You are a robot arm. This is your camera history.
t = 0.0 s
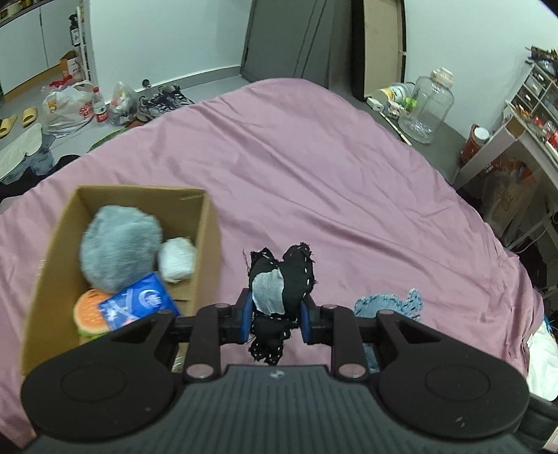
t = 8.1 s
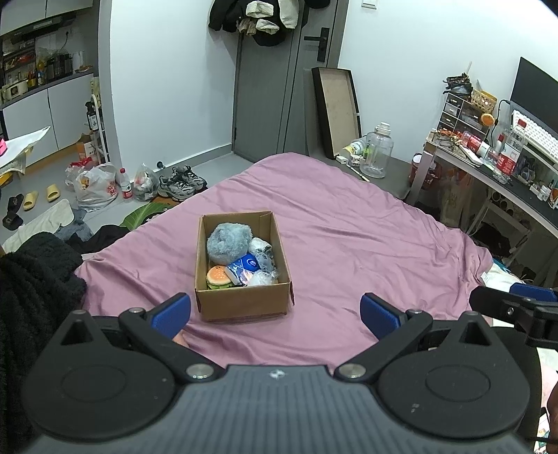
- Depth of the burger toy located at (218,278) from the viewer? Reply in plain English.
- Its depth is about 47.2 cm.
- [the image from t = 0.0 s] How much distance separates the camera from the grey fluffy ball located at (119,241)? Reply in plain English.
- Around 19.7 cm.
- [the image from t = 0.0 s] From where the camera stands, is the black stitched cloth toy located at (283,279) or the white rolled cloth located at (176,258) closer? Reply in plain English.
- The black stitched cloth toy.
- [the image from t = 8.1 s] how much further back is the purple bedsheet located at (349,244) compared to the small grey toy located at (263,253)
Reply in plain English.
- 9.8 cm farther.
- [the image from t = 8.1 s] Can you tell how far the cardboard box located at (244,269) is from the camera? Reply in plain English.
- The camera is 48.6 cm from the cardboard box located at (244,269).
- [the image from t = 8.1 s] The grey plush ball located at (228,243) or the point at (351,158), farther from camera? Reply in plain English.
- Farther: the point at (351,158)
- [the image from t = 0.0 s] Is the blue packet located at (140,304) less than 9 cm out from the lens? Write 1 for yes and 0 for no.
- 0
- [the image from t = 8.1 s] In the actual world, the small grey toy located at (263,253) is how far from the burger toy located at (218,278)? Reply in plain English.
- 10.2 cm
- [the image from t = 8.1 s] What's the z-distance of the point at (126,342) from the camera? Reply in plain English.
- Roughly 7.8 cm from the viewpoint.
